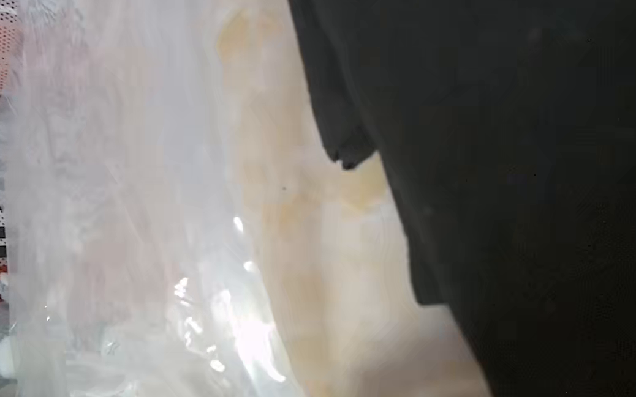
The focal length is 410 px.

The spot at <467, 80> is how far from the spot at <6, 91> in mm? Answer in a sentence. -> The spot at <6, 91> and the spot at <467, 80> are 743 millimeters apart.
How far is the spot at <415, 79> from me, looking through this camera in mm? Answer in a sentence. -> The distance from the camera to the spot at <415, 79> is 74 millimeters.
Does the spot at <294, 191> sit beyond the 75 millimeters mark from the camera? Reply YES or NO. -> YES
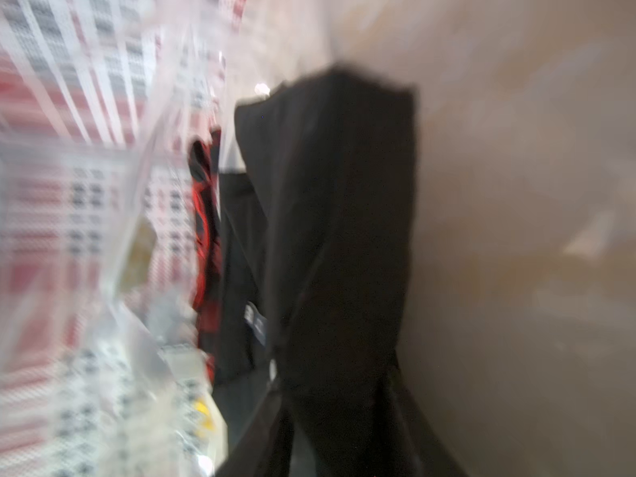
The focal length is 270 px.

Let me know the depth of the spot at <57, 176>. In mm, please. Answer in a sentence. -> The camera is separated from the spot at <57, 176> by 689 millimeters.
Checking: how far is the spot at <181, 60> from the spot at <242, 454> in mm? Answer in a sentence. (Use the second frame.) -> The real-world distance between the spot at <181, 60> and the spot at <242, 454> is approximately 603 millimeters.
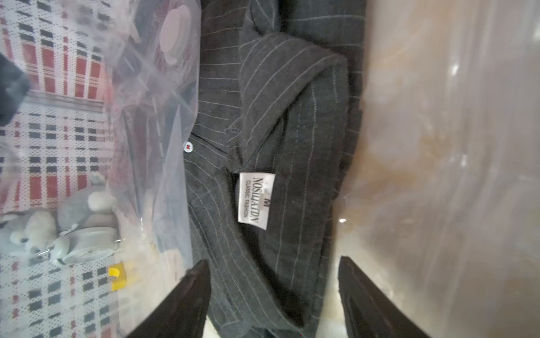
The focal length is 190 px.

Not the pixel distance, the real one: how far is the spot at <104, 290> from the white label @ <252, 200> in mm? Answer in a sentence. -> The straight-line distance between the spot at <104, 290> and the white label @ <252, 200> is 818 millimeters.
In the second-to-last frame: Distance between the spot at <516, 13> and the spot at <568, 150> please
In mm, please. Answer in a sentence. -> The distance separating the spot at <516, 13> and the spot at <568, 150> is roughly 38 millimeters.
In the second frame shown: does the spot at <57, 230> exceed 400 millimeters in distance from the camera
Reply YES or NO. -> YES
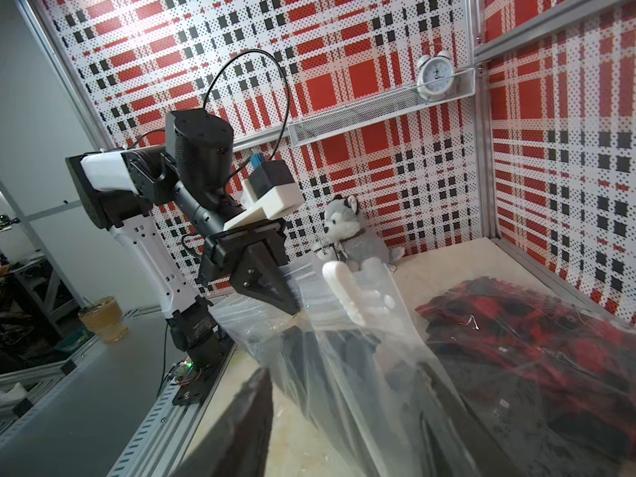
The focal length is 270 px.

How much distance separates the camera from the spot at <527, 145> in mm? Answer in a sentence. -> The estimated depth of the spot at <527, 145> from the camera is 555 millimeters.
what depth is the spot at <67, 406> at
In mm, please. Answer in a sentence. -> The spot at <67, 406> has a depth from the camera of 684 millimeters.
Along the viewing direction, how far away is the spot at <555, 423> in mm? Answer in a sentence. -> The photo places the spot at <555, 423> at a depth of 304 millimeters.
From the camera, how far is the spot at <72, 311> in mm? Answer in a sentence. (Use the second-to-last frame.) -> The range from the camera to the spot at <72, 311> is 569 millimeters.
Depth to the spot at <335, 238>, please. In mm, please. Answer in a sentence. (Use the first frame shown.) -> The photo places the spot at <335, 238> at a depth of 101 millimeters.
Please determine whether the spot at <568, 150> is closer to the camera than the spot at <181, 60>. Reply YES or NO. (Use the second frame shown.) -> YES
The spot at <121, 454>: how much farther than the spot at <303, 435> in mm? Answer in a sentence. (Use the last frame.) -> Measured from the camera, the spot at <121, 454> sits behind the spot at <303, 435> by 84 millimeters.
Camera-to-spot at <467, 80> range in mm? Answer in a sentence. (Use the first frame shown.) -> The spot at <467, 80> lies at roughly 67 millimeters from the camera.
